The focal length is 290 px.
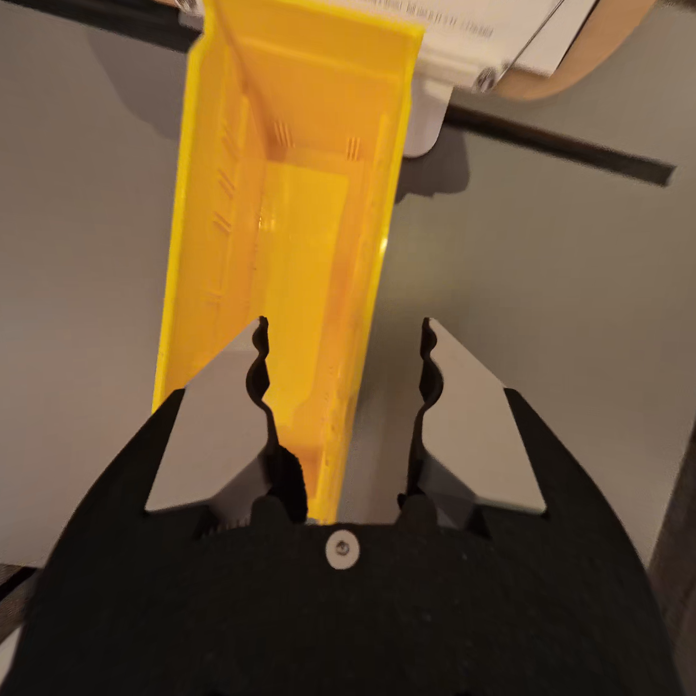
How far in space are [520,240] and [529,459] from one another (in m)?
0.344

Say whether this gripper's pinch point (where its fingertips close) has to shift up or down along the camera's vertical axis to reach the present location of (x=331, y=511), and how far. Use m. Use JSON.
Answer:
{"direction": "down", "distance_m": 0.119}

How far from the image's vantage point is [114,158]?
0.298 metres

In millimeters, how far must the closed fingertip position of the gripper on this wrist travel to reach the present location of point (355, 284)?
61

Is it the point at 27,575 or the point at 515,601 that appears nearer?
the point at 515,601

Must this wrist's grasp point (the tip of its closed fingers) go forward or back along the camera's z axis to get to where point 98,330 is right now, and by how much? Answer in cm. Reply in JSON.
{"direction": "forward", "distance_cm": 16.2}

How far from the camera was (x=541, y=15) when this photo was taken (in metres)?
0.171

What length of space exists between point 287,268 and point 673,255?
0.455m

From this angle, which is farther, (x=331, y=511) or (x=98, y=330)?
(x=98, y=330)

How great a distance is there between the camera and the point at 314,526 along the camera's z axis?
53 mm

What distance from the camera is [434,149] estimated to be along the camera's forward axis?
31.9 cm

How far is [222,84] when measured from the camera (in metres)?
0.157

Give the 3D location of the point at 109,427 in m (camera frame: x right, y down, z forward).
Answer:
(-0.266, 0.089, 0.326)

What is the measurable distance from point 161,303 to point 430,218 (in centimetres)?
31.0

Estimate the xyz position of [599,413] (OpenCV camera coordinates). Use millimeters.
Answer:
(314, 81, 366)

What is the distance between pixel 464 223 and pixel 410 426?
9.53 inches

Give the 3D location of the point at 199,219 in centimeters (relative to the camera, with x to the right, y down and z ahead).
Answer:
(-8.1, -7.0, 15.8)

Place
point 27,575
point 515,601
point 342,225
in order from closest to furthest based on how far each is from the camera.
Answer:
1. point 515,601
2. point 342,225
3. point 27,575

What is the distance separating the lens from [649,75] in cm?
32.6

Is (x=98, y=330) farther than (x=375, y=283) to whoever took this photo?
Yes

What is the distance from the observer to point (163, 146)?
0.985ft

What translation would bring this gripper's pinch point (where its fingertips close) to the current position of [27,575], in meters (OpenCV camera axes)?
(-0.766, 0.560, 0.546)

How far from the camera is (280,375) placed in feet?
0.857

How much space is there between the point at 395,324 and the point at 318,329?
0.375 ft

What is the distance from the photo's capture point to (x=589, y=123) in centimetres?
32.7

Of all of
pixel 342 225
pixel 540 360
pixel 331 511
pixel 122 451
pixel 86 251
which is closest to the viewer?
pixel 122 451

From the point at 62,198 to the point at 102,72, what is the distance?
129 millimetres
